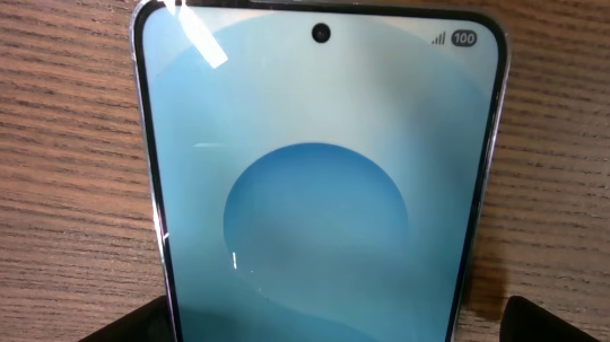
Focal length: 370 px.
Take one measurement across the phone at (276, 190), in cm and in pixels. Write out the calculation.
True size: about 7.6 cm
Edges: (153, 190), (484, 190)
Apparent size = 484 - 153 = 331 px
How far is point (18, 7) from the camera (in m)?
0.071
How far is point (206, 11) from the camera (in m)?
0.070
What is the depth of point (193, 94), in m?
0.074
